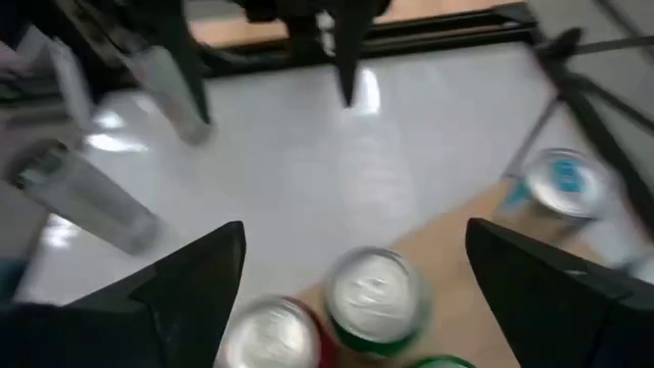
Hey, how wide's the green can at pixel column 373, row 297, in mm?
roughly 60 millimetres

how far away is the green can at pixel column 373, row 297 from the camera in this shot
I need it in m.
roughly 0.196 metres

